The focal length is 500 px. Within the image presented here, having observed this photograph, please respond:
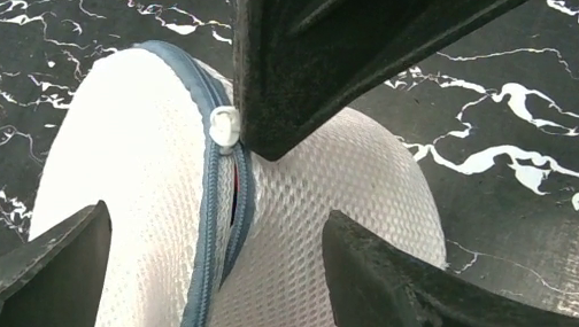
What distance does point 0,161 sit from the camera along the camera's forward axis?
379 millimetres

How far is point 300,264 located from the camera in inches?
6.01

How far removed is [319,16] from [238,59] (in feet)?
0.068

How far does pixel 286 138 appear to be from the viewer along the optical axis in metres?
0.125

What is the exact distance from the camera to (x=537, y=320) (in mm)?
72

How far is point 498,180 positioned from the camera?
30.2 centimetres

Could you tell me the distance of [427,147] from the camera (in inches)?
12.43

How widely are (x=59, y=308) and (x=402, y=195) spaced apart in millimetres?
125

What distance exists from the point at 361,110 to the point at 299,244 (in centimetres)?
19.5

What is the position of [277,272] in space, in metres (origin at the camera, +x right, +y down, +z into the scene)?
(-0.004, 0.033, 0.151)

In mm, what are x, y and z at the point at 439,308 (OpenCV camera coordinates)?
(22, 22, 78)

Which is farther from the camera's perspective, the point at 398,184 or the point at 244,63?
the point at 398,184

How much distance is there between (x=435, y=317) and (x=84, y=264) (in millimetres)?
83

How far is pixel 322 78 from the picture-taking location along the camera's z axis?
0.382ft

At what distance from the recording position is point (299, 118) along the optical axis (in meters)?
0.122

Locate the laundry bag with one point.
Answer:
[132,166]

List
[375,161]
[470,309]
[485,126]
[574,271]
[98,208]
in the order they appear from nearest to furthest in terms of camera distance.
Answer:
1. [470,309]
2. [98,208]
3. [375,161]
4. [574,271]
5. [485,126]

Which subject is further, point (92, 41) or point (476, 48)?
point (92, 41)
